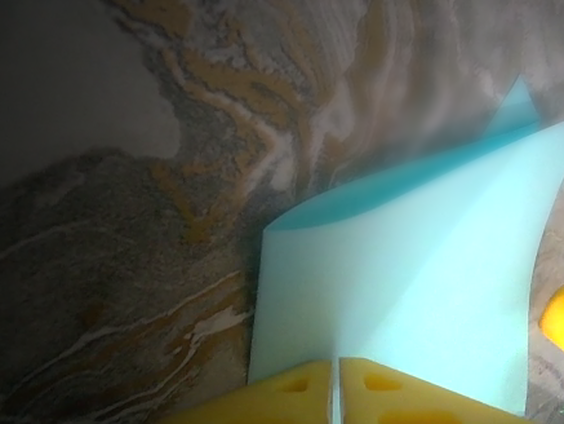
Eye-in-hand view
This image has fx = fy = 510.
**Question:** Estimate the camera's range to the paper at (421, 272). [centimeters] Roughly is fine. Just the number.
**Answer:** 10

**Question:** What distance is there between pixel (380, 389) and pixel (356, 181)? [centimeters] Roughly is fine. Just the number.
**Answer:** 3

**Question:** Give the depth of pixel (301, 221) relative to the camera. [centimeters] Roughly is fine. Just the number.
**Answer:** 7

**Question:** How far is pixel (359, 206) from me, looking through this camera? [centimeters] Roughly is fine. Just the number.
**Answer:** 8

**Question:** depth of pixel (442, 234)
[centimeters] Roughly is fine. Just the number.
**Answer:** 10

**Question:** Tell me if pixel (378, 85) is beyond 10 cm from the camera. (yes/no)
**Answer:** no

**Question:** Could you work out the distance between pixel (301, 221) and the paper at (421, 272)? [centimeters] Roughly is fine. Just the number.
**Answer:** 4

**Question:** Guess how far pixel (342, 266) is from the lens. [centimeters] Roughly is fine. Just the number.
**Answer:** 8

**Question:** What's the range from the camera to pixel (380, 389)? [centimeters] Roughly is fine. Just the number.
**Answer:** 8

